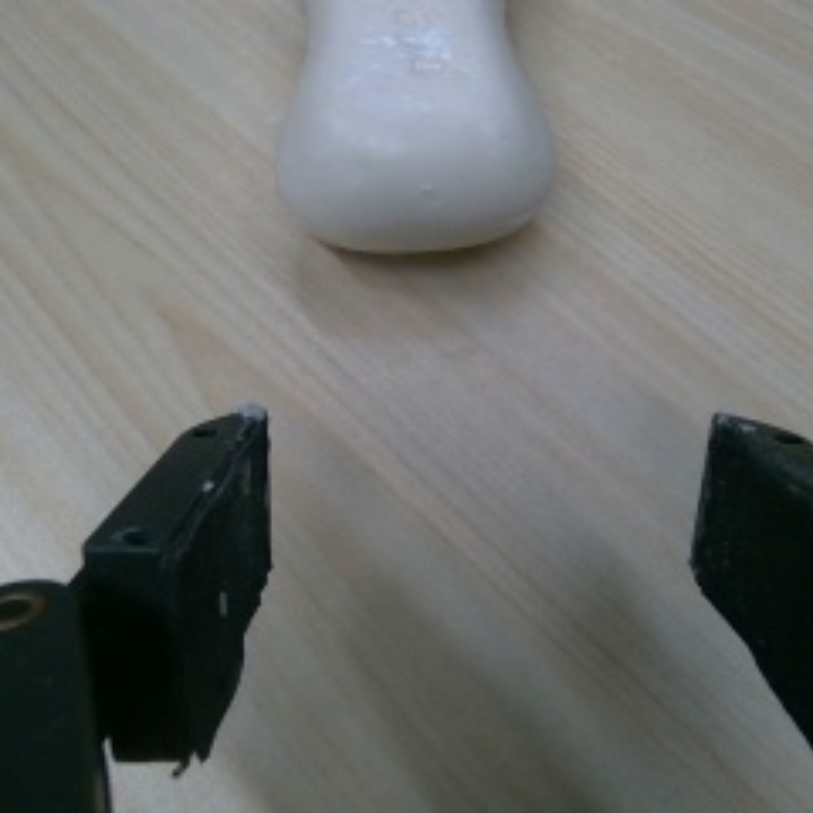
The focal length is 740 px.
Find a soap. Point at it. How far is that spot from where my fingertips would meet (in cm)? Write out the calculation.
Where the fingertips would meet: pixel (470, 449), depth ≈ 11.2 cm
Soap: pixel (411, 137), depth ≈ 12.4 cm
Forward = object depth − fingertip depth = 12.4 − 11.2 = 1.2 cm
Right of the fingertips ≈ -0.9 cm
Down from the fingertips ≈ -5.2 cm
Distance = √(forward² + right² + down²) = √(1.2² + (-0.9)² + (-5.2)²) = 5.4 cm
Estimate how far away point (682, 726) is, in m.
0.114
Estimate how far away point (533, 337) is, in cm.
13.8
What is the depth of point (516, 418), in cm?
13.4
